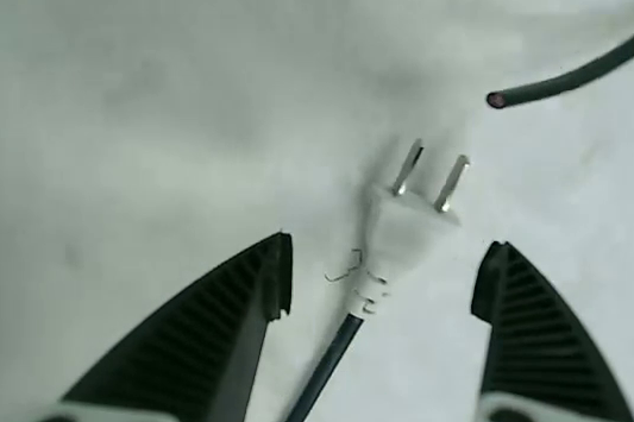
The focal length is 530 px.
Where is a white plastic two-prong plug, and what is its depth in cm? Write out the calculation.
Pixel: (406, 226)
Endpoints: (369, 198), (427, 253)
Apparent span = √((427 - 369)² + (253 - 198)²) = 80 px
Actual span ≈ 2.3 cm
Depth = focal length × actual span / apparent span = 530 × 2.3 / 80 = 15.2 cm
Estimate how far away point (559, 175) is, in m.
0.149
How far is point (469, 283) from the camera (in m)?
0.158
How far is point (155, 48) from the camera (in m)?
0.137
